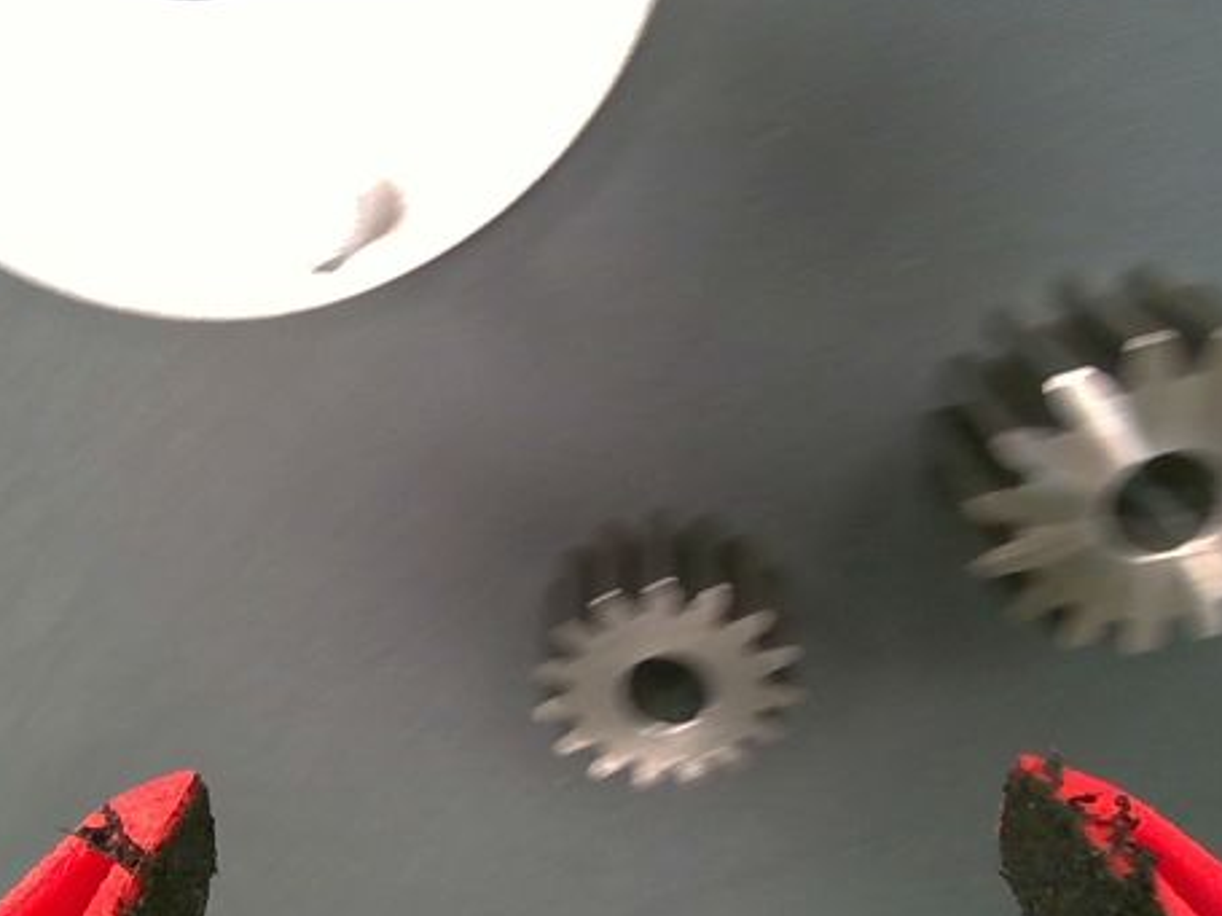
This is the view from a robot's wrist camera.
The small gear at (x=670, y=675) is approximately 0.039 meters in width.
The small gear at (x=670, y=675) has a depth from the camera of 0.172 meters.
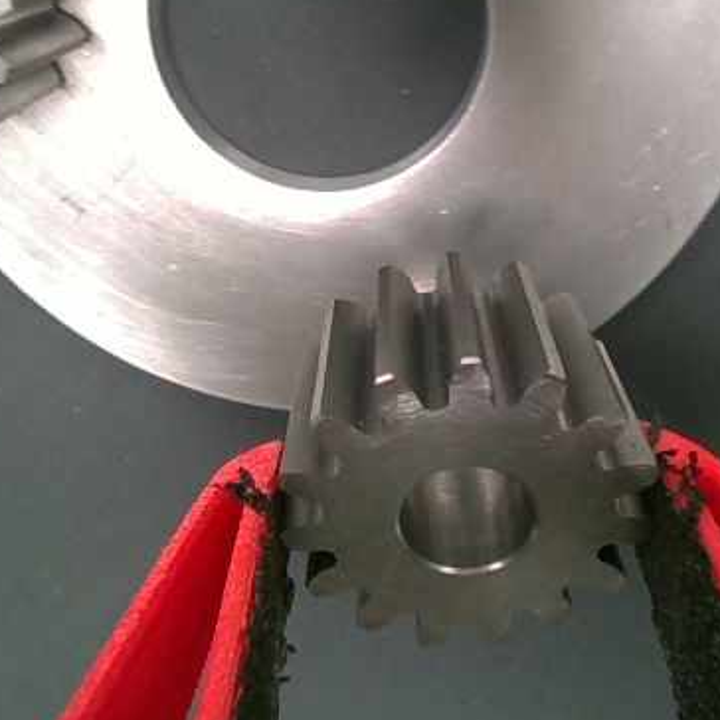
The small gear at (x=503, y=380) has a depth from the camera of 0.080 meters.
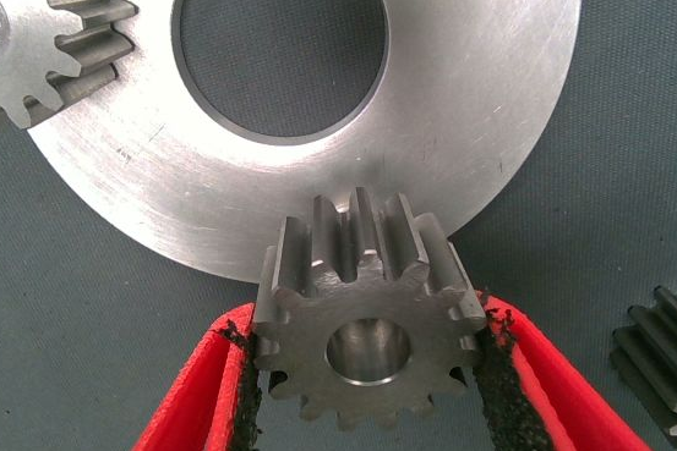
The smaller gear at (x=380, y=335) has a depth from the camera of 0.089 meters.
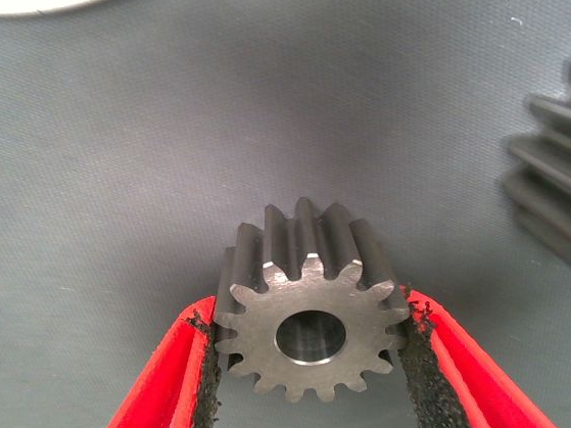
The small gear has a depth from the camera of 0.076 meters.
